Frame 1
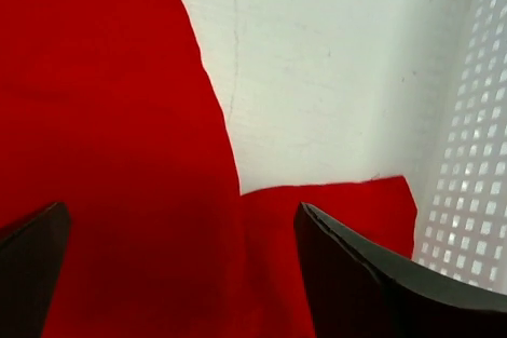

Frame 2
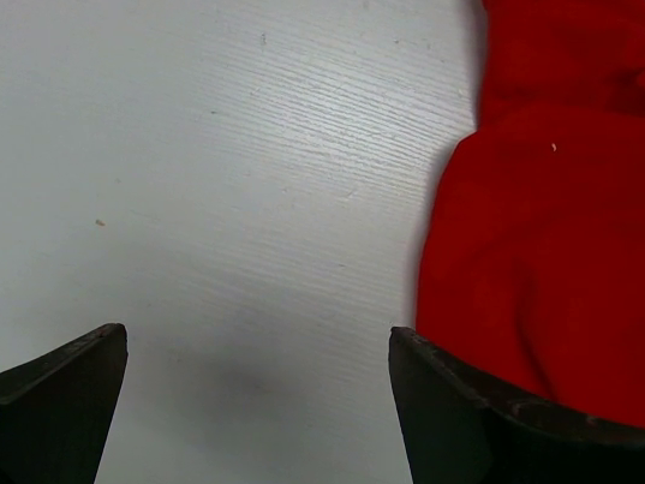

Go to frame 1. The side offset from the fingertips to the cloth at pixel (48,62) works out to 8 cm to the left.
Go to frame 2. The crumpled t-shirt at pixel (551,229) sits 19 cm from the gripper's fingertips.
